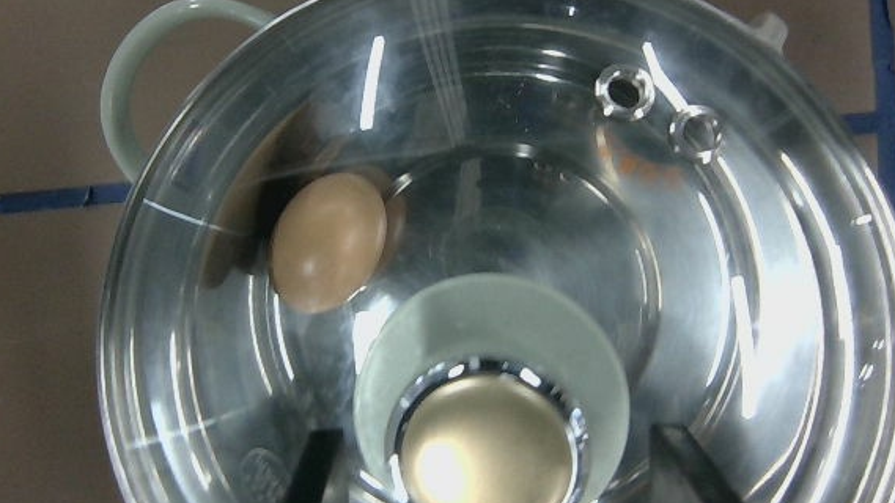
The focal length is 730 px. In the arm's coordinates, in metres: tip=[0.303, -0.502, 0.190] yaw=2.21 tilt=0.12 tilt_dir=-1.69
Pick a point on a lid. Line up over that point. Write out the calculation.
Lid: pixel (529, 190)
Going straight down, the gripper lands at: (494, 461)
Gap right in the image ≈ 0.012 m
Gap up in the image ≈ 0.057 m
Image right, in the arm's axes = (cos(yaw), sin(yaw)) = (cos(2.21), sin(2.21)) = (-0.597, 0.803)
Image up, in the arm's axes = (-sin(yaw), cos(yaw)) = (-0.803, -0.597)
Move = gap right × image right + gap up × image up = 0.012 × (-0.597, 0.803) + 0.057 × (-0.803, -0.597) = (-0.053, -0.024) m
New position = tip + move = (0.303, -0.502) + (-0.053, -0.024) = (0.250, -0.526) m
Length of the move = √((-0.053)² + (-0.024)²) = 0.058 m
Lined up to begin with (within 0.02 m)? 0.058 ≥ 0.02, so no
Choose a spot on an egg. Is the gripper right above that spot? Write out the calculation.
Egg: pixel (327, 249)
Going straight down, the gripper lands at: (494, 461)
Gap right in the image ≈ -0.065 m
Gap up in the image ≈ 0.037 m
Image right, in the arm's axes = (cos(yaw), sin(yaw)) = (cos(2.21), sin(2.21)) = (-0.597, 0.803)
Image up, in the arm's axes = (-sin(yaw), cos(yaw)) = (-0.803, -0.597)
Move = gap right × image right + gap up × image up = -0.065 × (-0.597, 0.803) + 0.037 × (-0.803, -0.597) = (0.009, -0.074) m
New position = tip + move = (0.303, -0.502) + (0.009, -0.074) = (0.312, -0.576) m
Length of the move = √(0.009² + (-0.074)²) = 0.075 m
Lined up (within 0.02 m)? 0.075 ≥ 0.02, so no
